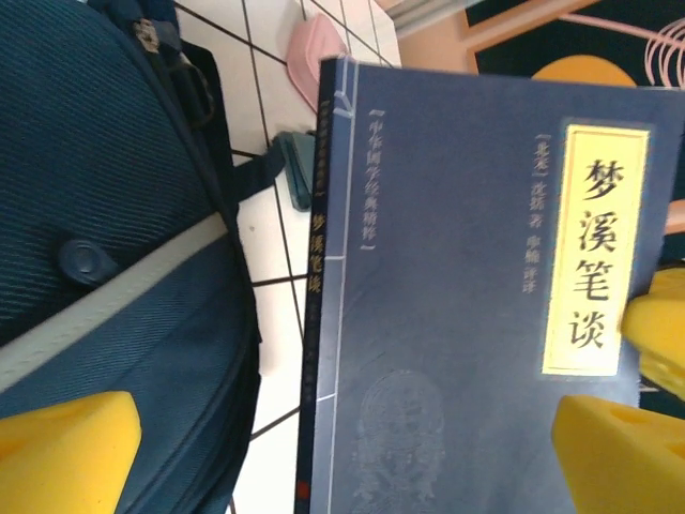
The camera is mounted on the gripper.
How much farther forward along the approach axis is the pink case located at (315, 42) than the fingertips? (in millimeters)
376 mm.
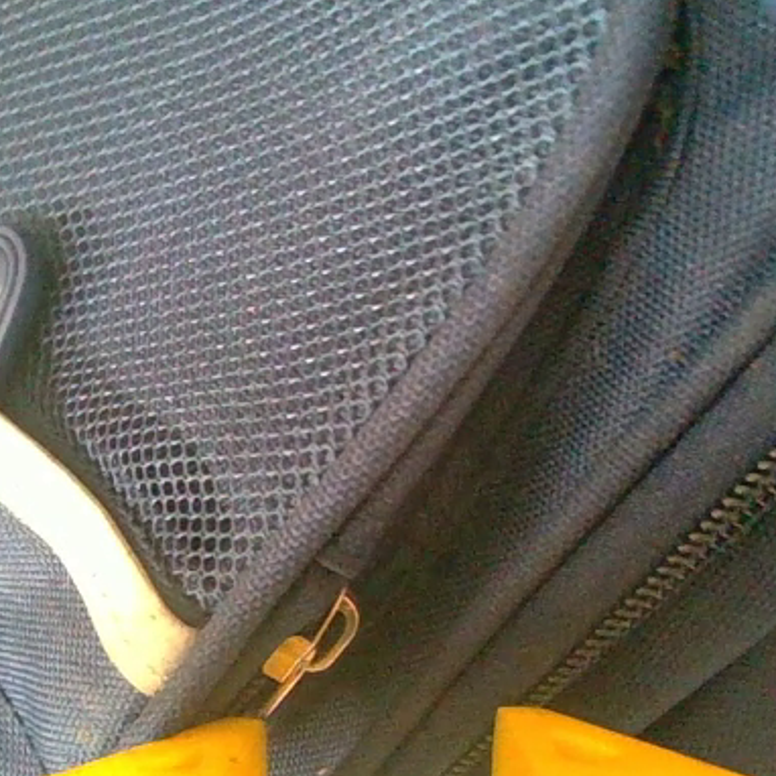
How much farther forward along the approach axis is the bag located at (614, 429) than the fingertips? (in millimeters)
8 mm.
